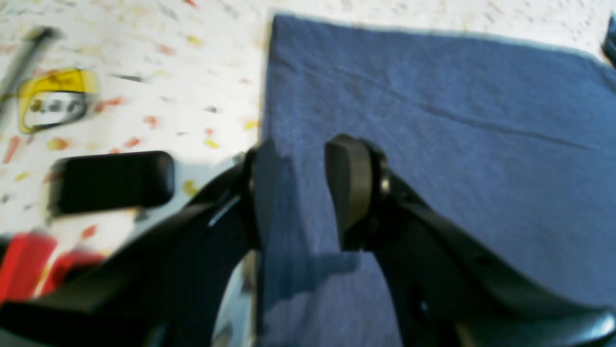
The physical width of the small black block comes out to 39 millimeters.
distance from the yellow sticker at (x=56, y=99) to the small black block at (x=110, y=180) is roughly 83 millimeters
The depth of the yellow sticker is 191 millimeters.
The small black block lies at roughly 175 millimeters from the camera.
